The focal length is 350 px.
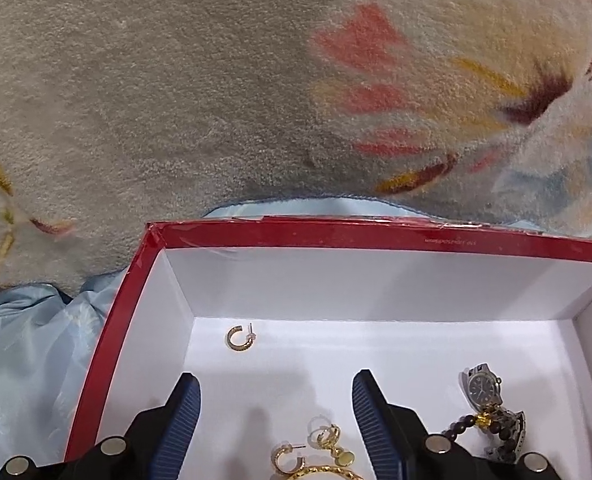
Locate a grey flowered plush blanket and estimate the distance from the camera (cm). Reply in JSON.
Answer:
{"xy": [217, 62], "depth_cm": 15.7}

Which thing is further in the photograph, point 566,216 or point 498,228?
point 566,216

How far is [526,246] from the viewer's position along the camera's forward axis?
0.171 m

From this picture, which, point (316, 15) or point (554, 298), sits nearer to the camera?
point (316, 15)

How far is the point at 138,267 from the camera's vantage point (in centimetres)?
16.1

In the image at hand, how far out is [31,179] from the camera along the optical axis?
0.180 meters

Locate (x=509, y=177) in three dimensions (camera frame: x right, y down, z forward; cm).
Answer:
(15.7, -5.1, 22.0)

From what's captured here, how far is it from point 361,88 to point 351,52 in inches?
0.86

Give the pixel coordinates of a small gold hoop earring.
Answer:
[240,337]

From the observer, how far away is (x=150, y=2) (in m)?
0.125

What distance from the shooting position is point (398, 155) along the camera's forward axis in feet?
0.670

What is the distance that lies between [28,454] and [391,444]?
228mm

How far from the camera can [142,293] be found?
163mm

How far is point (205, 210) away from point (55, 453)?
19.9cm

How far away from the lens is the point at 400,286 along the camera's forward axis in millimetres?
202

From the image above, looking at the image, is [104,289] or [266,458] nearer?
[266,458]

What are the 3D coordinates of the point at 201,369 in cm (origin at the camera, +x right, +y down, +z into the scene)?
(-6.1, 8.3, 20.8)

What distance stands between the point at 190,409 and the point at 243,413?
0.096 m

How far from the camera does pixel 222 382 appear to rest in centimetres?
20.2
